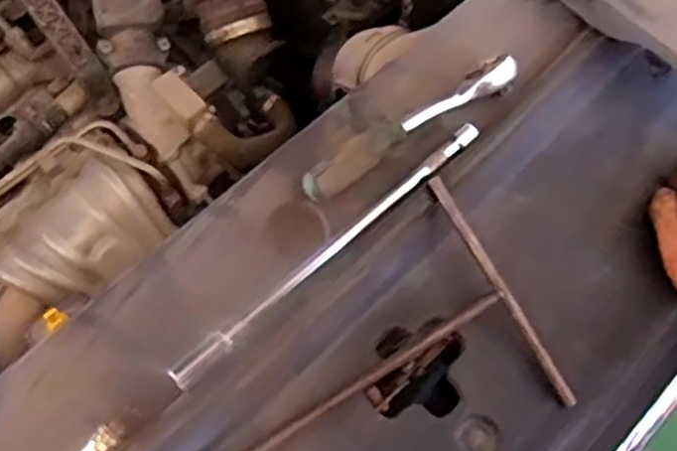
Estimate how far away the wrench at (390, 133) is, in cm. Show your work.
Opposite edges: (303, 190), (516, 60)
Physical size parallel to the image plane ~ 19.6 cm
Apparent size = sqrt((516 - 303)**2 + (190 - 60)**2) = 250 px
Focal length ~ 710 px
Distance from the camera = focal length * physical size / apparent size = 710 * 19.6 / 250 = 55.7 cm
